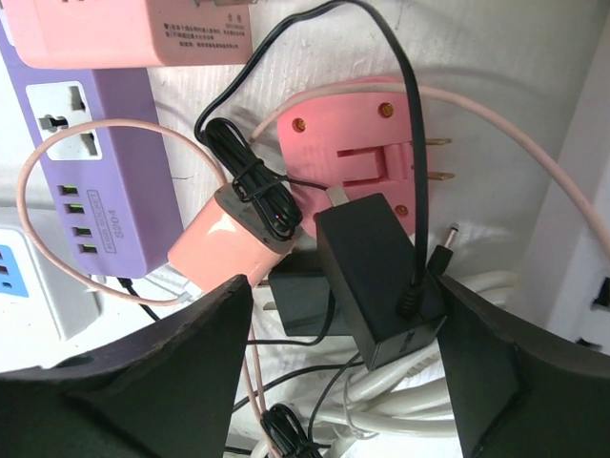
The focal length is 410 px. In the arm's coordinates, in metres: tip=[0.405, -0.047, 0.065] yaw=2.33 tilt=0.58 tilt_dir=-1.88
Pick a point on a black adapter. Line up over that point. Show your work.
Black adapter: at (364, 243)
Where the gripper would land: (343, 281)
Error right in the picture: about 0.010 m
Error up in the picture: about 0.021 m
Picture right, in the arm's axes = (cos(yaw), sin(yaw)) = (cos(2.33), sin(2.33)) = (-0.688, 0.725)
Picture up, in the arm's axes = (-sin(yaw), cos(yaw)) = (-0.725, -0.688)
Move = error right * picture right + error up * picture up = 0.010 * (-0.688, 0.725) + 0.021 * (-0.725, -0.688) = (-0.022, -0.007) m
Target = tip + move = (0.405, -0.047) + (-0.022, -0.007) = (0.383, -0.054) m
Length of the move = sqrt((-0.022)^2 + (-0.007)^2) = 0.023 m
Lined up already (within 0.02 m)? 0.023 >= 0.02, so no
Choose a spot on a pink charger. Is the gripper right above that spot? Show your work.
Pink charger: at (344, 131)
Where the gripper would land: (343, 281)
Error right in the picture: about -0.009 m
Error up in the picture: about 0.049 m
Picture right, in the arm's axes = (cos(yaw), sin(yaw)) = (cos(2.33), sin(2.33)) = (-0.688, 0.725)
Picture up, in the arm's axes = (-sin(yaw), cos(yaw)) = (-0.725, -0.688)
Move = error right * picture right + error up * picture up = -0.009 * (-0.688, 0.725) + 0.049 * (-0.725, -0.688) = (-0.029, -0.040) m
Target = tip + move = (0.405, -0.047) + (-0.029, -0.040) = (0.376, -0.087) m
Length of the move = sqrt((-0.029)^2 + (-0.040)^2) = 0.049 m
Lined up (within 0.02 m)? 0.049 >= 0.02, so no
